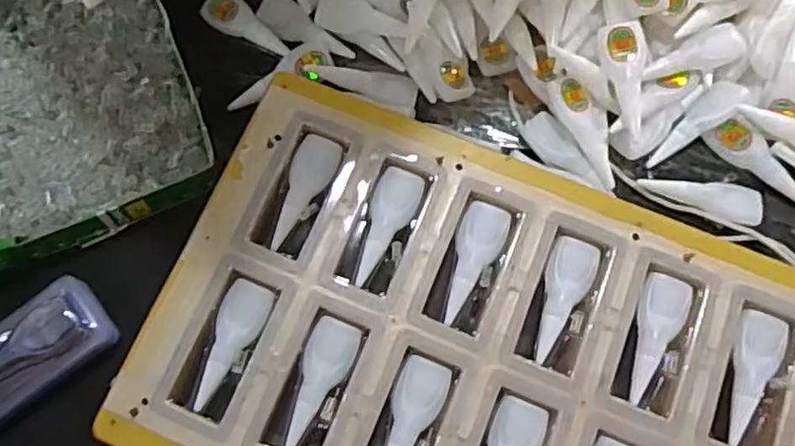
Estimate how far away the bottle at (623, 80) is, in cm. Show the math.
Opposite edges: (632, 21), (632, 138)
Physical size ~ 8.4 cm
Size in pixels = 138 - 21 = 117 px
Focal length ~ 660 px
Distance from the camera = focal length * physical size / size in pixels = 660 * 8.4 / 117 = 47.4 cm
